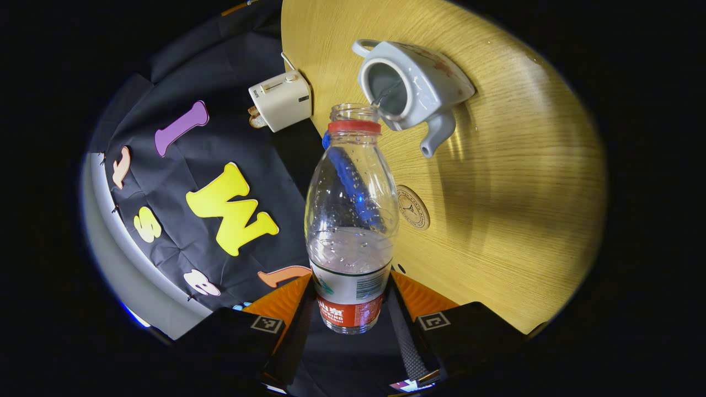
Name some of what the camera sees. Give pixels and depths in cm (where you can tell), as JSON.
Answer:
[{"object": "table", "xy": [513, 198]}, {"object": "coaster", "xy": [413, 207]}, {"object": "teapot", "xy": [411, 82]}, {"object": "bottle", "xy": [351, 220], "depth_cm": 9.0}]

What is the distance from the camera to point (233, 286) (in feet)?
2.052

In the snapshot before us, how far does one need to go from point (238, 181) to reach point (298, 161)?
0.819 feet

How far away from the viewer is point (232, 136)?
531mm

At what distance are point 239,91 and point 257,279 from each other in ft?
3.049

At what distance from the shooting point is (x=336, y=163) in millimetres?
92

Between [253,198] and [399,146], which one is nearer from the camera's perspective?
[399,146]

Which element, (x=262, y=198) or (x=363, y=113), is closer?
(x=363, y=113)

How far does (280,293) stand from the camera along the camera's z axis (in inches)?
3.92

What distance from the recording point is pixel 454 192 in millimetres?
168

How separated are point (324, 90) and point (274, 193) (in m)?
0.441

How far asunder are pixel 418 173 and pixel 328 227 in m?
0.170

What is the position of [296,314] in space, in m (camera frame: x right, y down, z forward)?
(-0.031, 0.071, 0.076)

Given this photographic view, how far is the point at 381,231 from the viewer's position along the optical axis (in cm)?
9.5

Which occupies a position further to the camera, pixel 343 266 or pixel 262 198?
pixel 262 198

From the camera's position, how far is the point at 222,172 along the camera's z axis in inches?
21.39

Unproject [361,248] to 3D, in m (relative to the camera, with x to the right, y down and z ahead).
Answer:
(0.006, 0.028, 0.092)

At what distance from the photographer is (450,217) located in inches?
7.71
